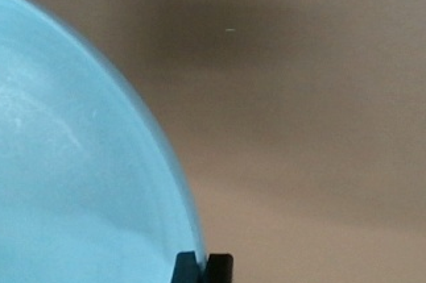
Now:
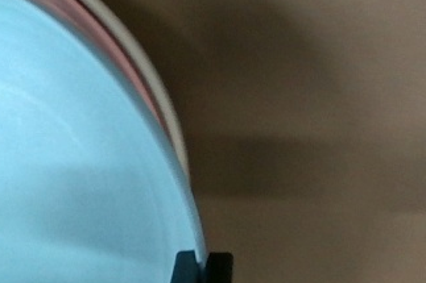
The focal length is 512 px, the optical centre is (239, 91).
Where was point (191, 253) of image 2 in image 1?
on the gripper
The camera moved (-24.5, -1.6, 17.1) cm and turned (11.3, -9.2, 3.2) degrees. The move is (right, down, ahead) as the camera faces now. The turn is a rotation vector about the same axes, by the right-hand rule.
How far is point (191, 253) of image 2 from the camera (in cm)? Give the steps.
In image 1: it moves with the camera, so can't triangulate
Depth ≈ 15.6 cm
